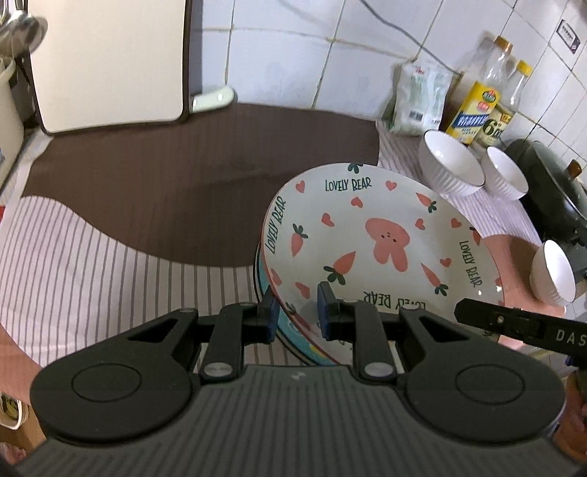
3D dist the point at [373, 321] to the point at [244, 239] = 209 mm
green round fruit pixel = Not in this picture
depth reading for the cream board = 254 mm
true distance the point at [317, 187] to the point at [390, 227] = 72 mm
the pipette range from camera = No pipette in view
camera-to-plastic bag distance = 404 mm
